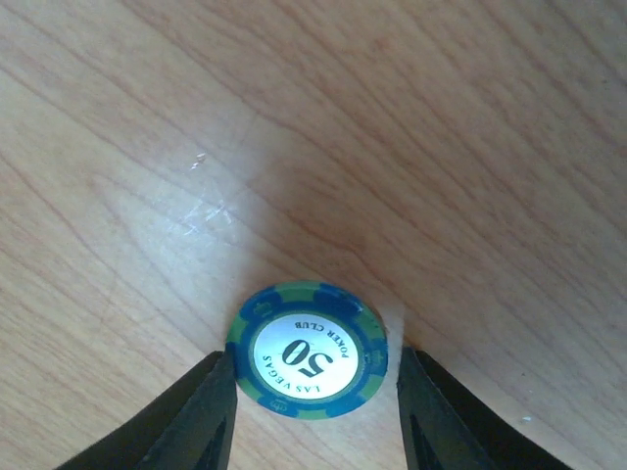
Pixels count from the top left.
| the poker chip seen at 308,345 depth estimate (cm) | 9.1 |
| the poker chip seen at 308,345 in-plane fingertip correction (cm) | left 0.2; up 0.9 |
